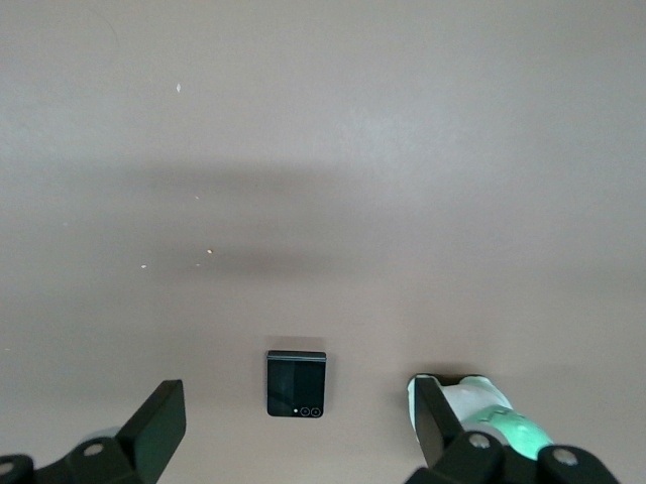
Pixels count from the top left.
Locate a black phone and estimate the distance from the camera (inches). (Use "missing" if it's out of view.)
(297, 383), 19 inches
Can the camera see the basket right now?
no
